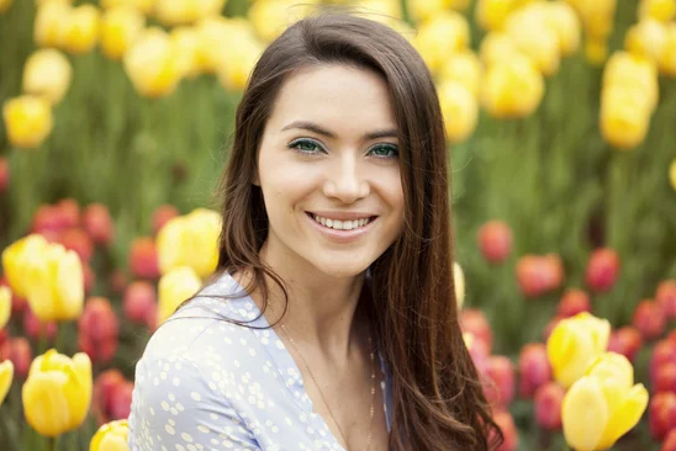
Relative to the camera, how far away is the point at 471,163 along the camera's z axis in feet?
27.6

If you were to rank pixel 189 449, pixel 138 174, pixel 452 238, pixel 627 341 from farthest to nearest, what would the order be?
1. pixel 138 174
2. pixel 627 341
3. pixel 452 238
4. pixel 189 449

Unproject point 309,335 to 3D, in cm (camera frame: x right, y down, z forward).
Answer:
(-6, 24, 419)

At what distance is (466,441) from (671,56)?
382 centimetres

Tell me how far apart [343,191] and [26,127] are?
3.51m

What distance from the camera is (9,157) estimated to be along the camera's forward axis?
7906mm

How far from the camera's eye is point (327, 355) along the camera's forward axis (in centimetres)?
427

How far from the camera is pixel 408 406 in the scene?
427cm

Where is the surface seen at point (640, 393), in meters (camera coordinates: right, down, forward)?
(0.63, 0.35, 3.99)

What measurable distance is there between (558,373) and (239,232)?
0.88 meters

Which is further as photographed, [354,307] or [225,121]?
[225,121]

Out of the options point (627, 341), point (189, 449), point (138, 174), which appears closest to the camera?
point (189, 449)

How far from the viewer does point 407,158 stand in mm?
3817

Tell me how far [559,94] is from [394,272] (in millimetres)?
4591

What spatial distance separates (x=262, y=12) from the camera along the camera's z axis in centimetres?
877

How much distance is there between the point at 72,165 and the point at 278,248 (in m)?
3.96

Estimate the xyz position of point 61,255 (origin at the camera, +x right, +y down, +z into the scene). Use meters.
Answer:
(-0.67, 0.07, 4.69)

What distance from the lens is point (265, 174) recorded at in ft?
12.7

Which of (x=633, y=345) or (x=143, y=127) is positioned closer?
(x=633, y=345)

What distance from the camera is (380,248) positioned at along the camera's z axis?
13.0 ft

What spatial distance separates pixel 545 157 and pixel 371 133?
4.77 metres

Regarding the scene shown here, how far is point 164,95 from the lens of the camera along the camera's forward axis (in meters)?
7.88

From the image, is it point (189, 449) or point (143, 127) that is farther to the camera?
point (143, 127)
